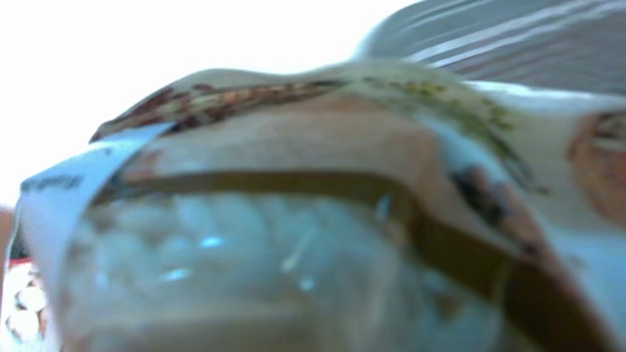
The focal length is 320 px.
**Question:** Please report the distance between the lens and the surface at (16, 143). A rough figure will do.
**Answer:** approx. 0.48 meters

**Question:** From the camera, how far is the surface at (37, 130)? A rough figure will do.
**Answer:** approx. 0.47 meters

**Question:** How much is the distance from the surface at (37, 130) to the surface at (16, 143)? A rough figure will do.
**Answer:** approx. 0.05 meters

